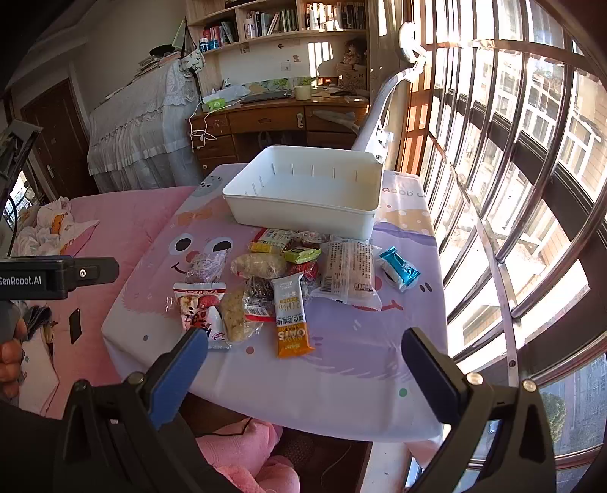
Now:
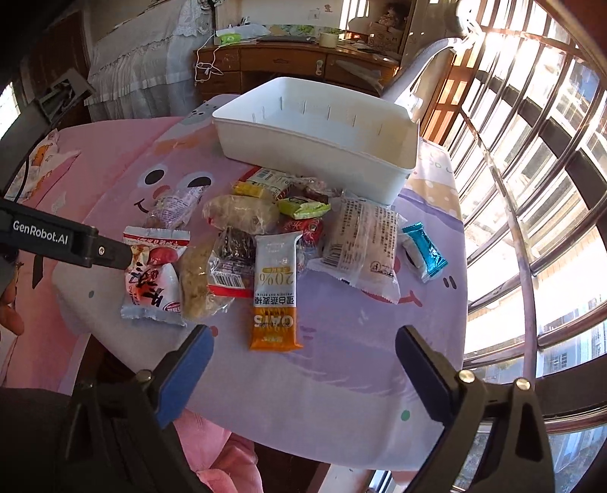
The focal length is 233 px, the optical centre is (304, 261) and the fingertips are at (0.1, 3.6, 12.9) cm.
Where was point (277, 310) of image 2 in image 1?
[293, 326]
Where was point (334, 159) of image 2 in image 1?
[318, 215]
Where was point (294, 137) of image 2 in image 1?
[287, 203]
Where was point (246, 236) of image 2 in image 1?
[265, 281]
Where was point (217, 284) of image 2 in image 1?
[250, 314]
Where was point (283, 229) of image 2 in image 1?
[290, 272]
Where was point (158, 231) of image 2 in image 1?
[201, 285]
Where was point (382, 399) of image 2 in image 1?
[381, 381]
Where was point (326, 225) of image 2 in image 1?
[320, 264]
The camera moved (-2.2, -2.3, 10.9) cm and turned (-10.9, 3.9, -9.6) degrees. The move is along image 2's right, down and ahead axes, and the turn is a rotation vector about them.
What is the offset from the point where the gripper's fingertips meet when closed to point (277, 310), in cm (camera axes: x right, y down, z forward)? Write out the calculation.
In image 1: (293, 326)
Lens distortion: small
Without the rotation = (293, 326) rotated by (10.9, -3.9, 9.6) degrees = (271, 277)
Disparity in y = 277 - 310 = -33 px
Pixels from centre = 277 - 261 = 16 px
Depth = (focal length × move down - pixels from centre × move ahead) / disparity = (233 × (-2.3) - 16 × 10.9) / (-33) = (-535.9 - 174.4) / (-33) = -710.3 / (-33) = 21.5 cm
Right of the camera = (x - centre x) × depth / focal length = (277 - 304) × 21.5 / 233 = -2.5 cm
Down from the camera = (y - centre y) × depth / focal length = (310 - 261) × 21.5 / 233 = 4.5 cm
Offset = (right, down, depth) - fingertips = (-2.5, 4.5, 21.5) - (0.1, 3.6, 12.9) = (-2.6, 0.9, 8.6) cm
Between the fingers? no
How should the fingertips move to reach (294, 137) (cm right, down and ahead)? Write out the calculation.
In image 1: (287, 203)
Lens distortion: too large to triangulate
Estimated depth ≈ 28.2 cm
Right of the camera ≈ -1.3 cm
Down from the camera ≈ -16.7 cm
Offset = (right, down, depth) - fingertips = (-1.3, -16.7, 28.2) - (0.1, 3.6, 12.9) = (-1.4, -20.3, 15.3) cm
Between the fingers? no
